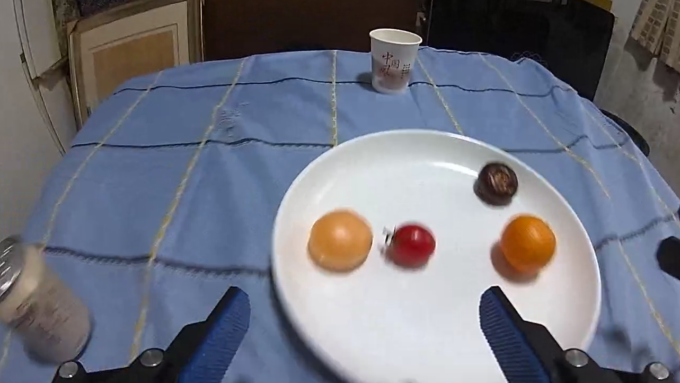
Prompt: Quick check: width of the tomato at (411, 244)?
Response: about 3.5 cm

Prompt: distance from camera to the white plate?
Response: about 20.3 cm

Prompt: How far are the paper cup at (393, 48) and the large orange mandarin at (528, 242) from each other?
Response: about 30.4 cm

